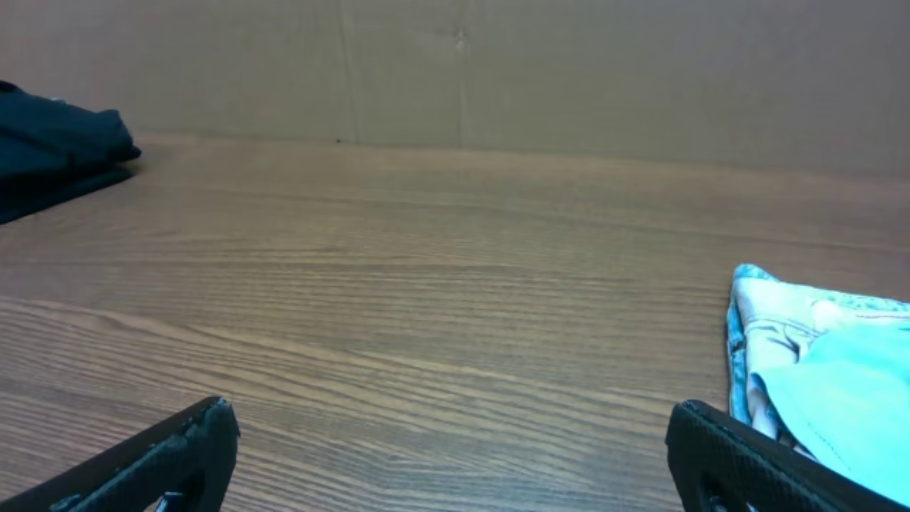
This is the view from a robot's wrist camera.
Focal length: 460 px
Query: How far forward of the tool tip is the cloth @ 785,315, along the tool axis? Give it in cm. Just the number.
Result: 18.6
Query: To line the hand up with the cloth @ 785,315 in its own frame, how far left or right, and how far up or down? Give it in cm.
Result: right by 21.8, down by 9.0
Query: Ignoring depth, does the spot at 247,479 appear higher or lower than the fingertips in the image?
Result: lower
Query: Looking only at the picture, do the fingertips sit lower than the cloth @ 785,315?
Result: yes
